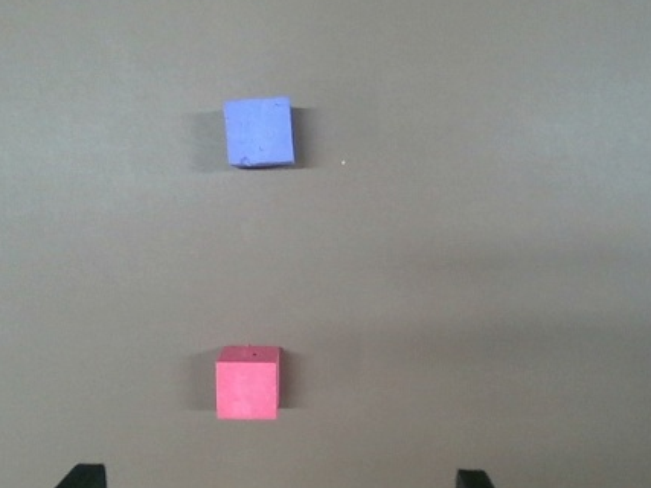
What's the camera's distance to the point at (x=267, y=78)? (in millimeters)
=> 610
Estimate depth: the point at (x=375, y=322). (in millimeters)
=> 637
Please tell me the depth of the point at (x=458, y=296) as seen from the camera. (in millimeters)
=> 636
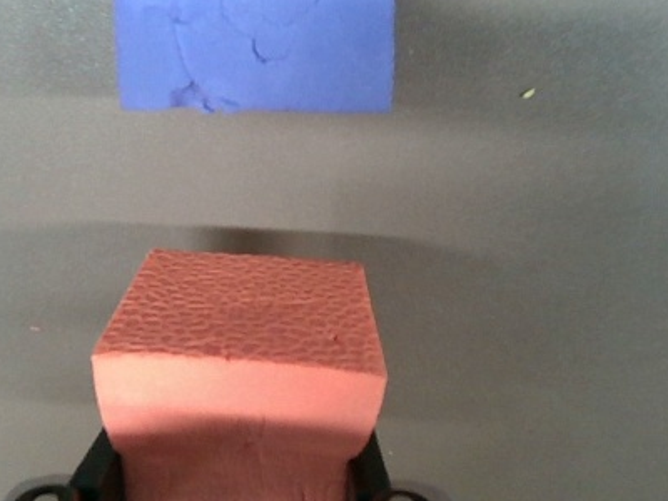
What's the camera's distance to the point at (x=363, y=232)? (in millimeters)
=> 217
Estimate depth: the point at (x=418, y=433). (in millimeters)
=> 245
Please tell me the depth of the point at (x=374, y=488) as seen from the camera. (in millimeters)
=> 128
